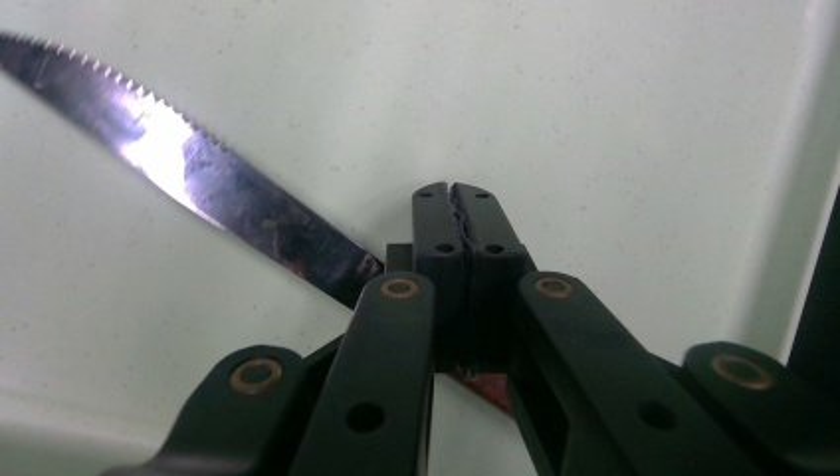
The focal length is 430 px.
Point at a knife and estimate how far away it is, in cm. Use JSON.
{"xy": [199, 187], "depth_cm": 9.7}
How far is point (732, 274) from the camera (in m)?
0.130
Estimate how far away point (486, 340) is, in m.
0.079
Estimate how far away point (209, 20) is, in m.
0.096
